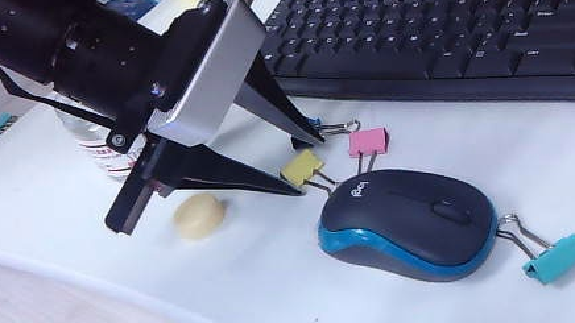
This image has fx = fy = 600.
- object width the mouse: 5.6cm
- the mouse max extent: 8.9cm
